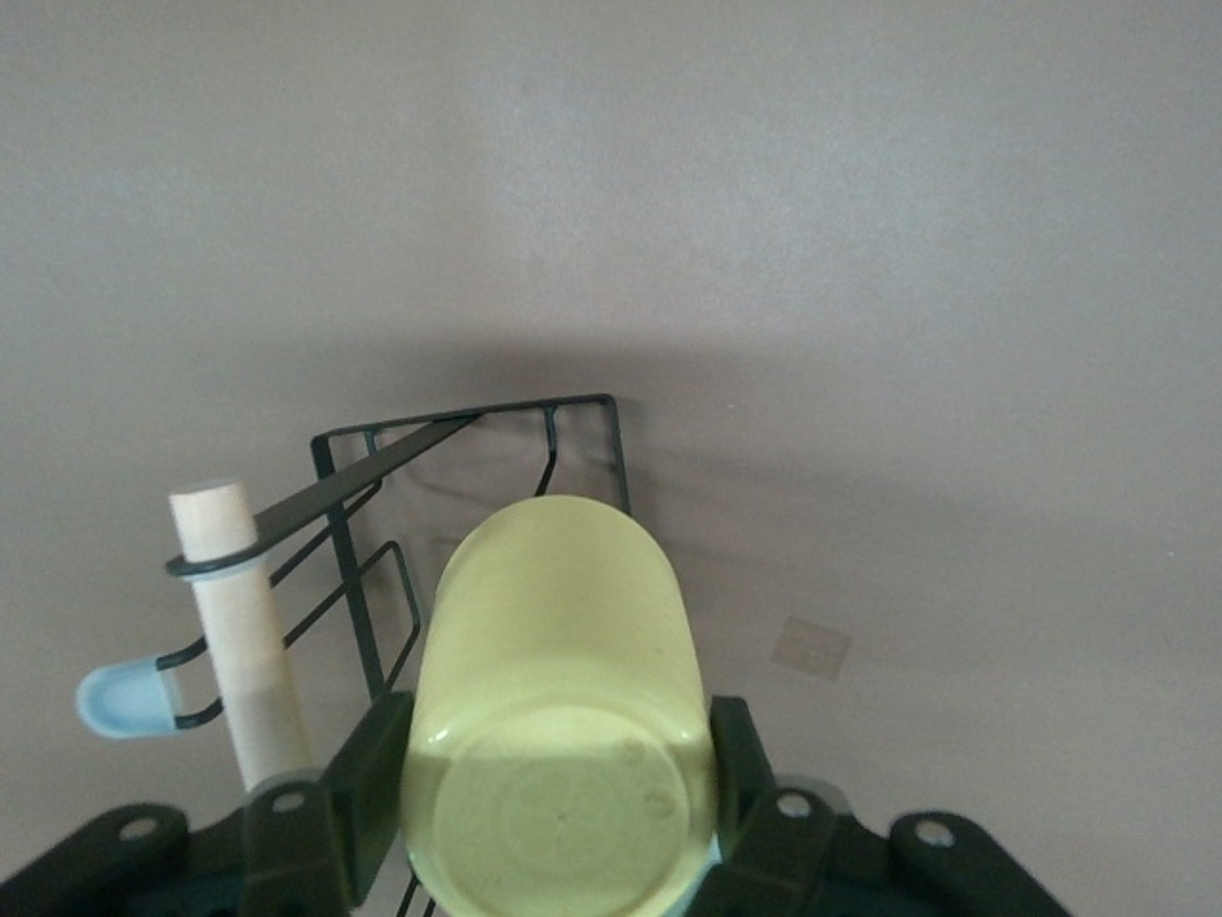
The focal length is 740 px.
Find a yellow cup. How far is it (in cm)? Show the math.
Location: (562, 797)
Opposite edges: (415, 706), (703, 706)
Apparent span = 703 − 415 = 288 px
Physical span ≈ 5.5 cm
Depth = focal length × physical span ÷ apparent span = 740 × 5.5 ÷ 288 = 14.1 cm
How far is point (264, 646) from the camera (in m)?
0.154
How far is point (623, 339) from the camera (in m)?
0.300
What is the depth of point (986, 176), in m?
0.274
